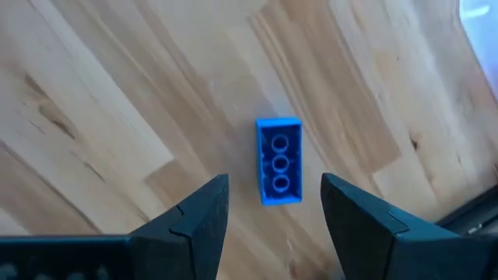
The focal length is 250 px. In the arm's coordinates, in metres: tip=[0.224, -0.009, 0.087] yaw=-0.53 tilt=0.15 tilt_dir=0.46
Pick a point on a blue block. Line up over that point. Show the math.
Blue block: pixel (278, 140)
Going straight down, the gripper lands at: (259, 140)
Error right in the image ≈ 0.014 m
Error up in the image ≈ -0.001 m
Image right, in the arm's axes = (cos(yaw), sin(yaw)) = (cos(-0.53), sin(-0.53)) = (0.863, -0.506)
Image up, in the arm's axes = (-sin(yaw), cos(yaw)) = (0.506, 0.863)
Move = error right × image right + error up × image up = 0.014 × (0.863, -0.506) + (-0.001) × (0.506, 0.863) = (0.012, -0.008) m
New position = tip + move = (0.224, -0.009) + (0.012, -0.008) = (0.236, -0.017) m
Length of the move = √(0.012² + (-0.008)²) = 0.014 m
Lined up before moving (within 0.02 m)? 0.014 < 0.02, so yes
